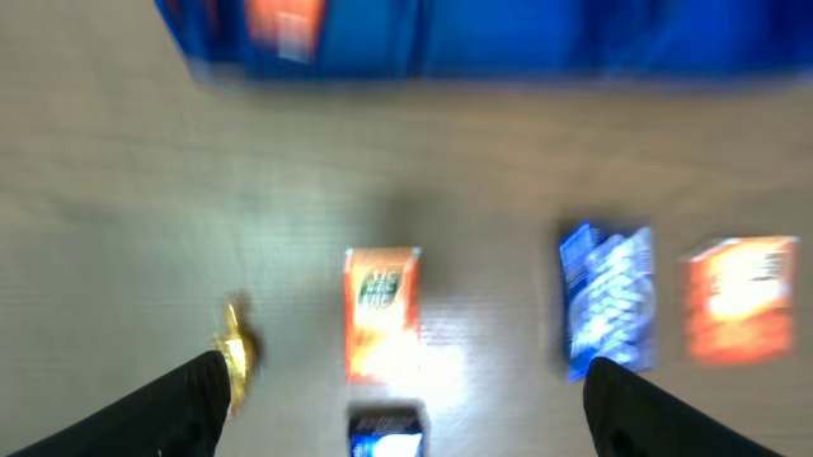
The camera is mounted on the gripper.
the blue pack located at (605, 258) from gripper fingertips (cm) = 16.6
